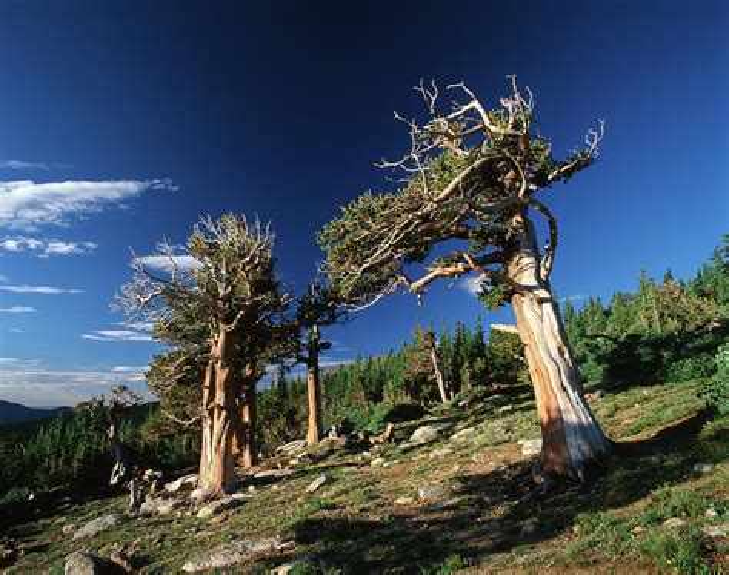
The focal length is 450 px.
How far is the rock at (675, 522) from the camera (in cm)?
635.9
